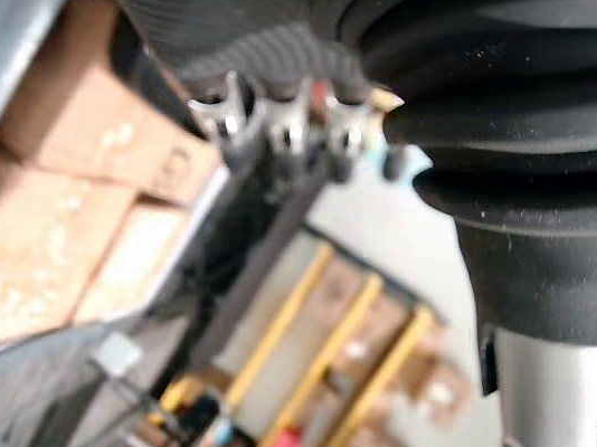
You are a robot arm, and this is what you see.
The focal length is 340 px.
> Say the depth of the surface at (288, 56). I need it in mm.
I'd say 109 millimetres.
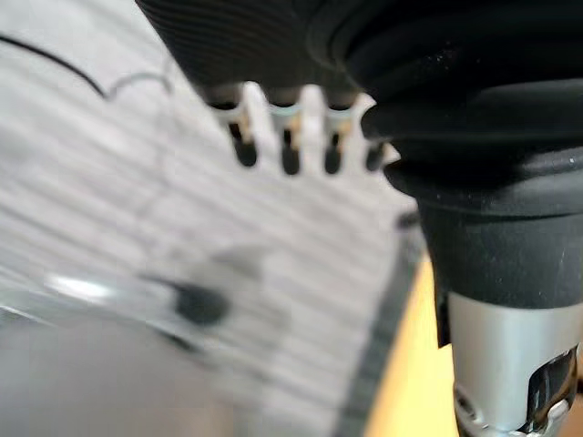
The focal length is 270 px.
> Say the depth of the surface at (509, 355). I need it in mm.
I'd say 60 millimetres.
